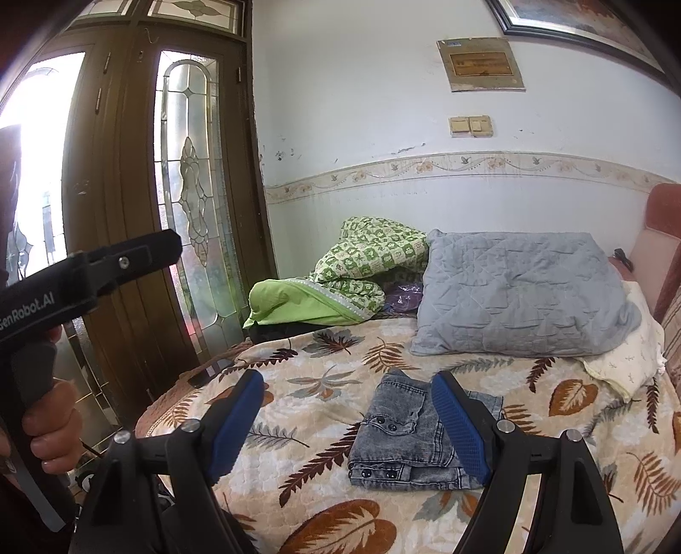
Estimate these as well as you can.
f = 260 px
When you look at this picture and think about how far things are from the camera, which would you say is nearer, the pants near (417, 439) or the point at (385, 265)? The pants near (417, 439) is closer to the camera.
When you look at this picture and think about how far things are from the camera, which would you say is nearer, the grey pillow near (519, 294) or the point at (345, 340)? The grey pillow near (519, 294) is closer to the camera.
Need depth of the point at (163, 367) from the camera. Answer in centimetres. Somewhere near 84.0 centimetres.
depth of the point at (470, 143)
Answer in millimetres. Maybe 799 millimetres.
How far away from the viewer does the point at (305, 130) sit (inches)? It's about 43.7 inches away.
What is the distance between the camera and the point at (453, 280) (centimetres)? 67.8 centimetres.
